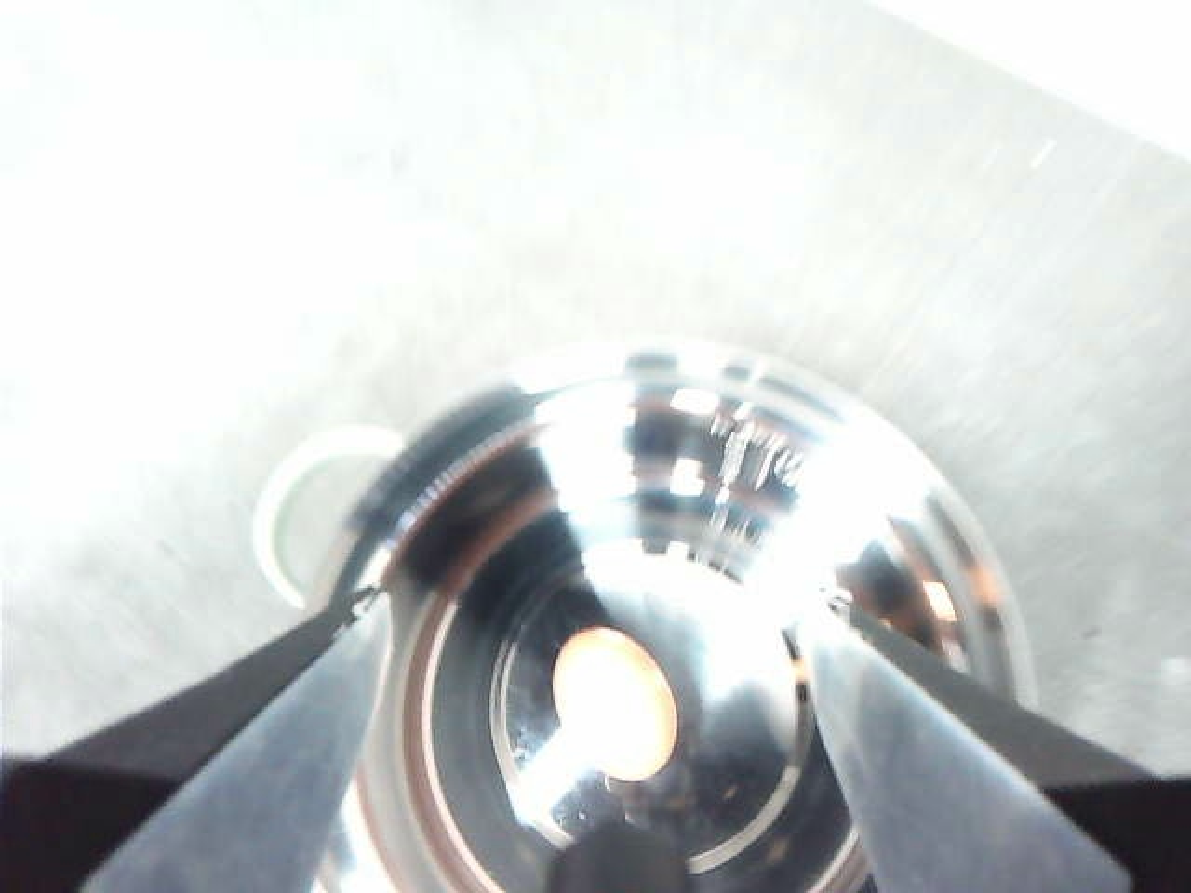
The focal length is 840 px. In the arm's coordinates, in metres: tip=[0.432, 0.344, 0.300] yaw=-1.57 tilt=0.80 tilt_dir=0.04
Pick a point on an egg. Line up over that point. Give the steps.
Egg: pixel (615, 700)
Where the gripper would land: (624, 742)
Error right in the image ≈ -0.004 m
Error up in the image ≈ 0.017 m
Image right, in the arm's axes = (cos(yaw), sin(yaw)) = (cos(-1.57), sin(-1.57)) = (0.001, -1.000)
Image up, in the arm's axes = (-sin(yaw), cos(yaw)) = (1.000, 0.001)
Move = error right × image right + error up × image up = -0.004 × (0.001, -1.000) + 0.017 × (1.000, 0.001) = (0.017, 0.004) m
Target = tip + move = (0.432, 0.344) + (0.017, 0.004) = (0.449, 0.348) m
Length of the move = √(0.017² + 0.004²) = 0.017 m
Lined up before the move (within 0.02 m)? 0.017 < 0.02, so yes
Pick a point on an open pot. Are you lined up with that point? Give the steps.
Open pot: pixel (689, 616)
Where the gripper would land: (624, 742)
Error right in the image ≈ 0.028 m
Error up in the image ≈ 0.052 m
Image right, in the arm's axes = (cos(yaw), sin(yaw)) = (cos(-1.57), sin(-1.57)) = (0.001, -1.000)
Image up, in the arm's axes = (-sin(yaw), cos(yaw)) = (1.000, 0.001)
Move = error right × image right + error up × image up = 0.028 × (0.001, -1.000) + 0.052 × (1.000, 0.001) = (0.052, -0.028) m
Target = tip + move = (0.432, 0.344) + (0.052, -0.028) = (0.484, 0.316) m
Length of the move = √(0.052² + (-0.028)²) = 0.059 m
Lined up (within 0.02 m)? 0.059 ≥ 0.02, so no
